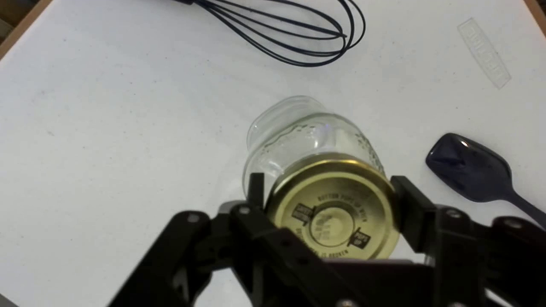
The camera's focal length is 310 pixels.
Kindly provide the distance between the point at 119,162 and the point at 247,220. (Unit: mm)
256
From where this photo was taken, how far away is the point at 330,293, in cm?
7
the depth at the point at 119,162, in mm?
322
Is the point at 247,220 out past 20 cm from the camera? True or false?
false
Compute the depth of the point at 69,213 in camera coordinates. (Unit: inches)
13
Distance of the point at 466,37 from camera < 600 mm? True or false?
true
